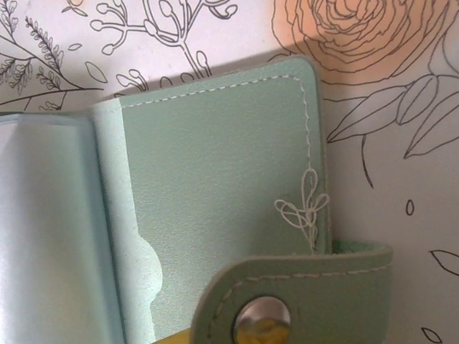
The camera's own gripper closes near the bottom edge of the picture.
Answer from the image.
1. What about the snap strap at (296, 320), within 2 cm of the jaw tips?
No
